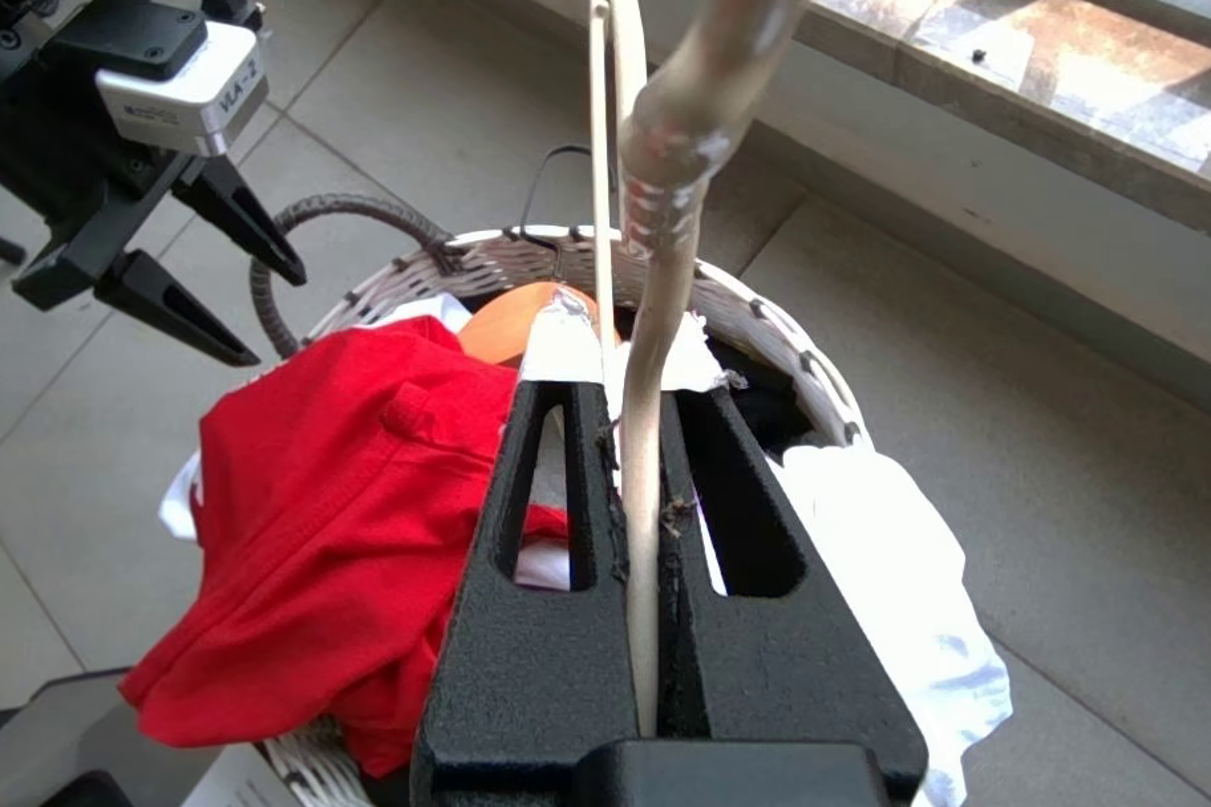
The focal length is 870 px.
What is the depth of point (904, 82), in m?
0.544
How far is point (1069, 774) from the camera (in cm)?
59.7
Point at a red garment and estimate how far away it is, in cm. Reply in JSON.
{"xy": [351, 446], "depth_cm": 39.8}
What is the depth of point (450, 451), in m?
0.383
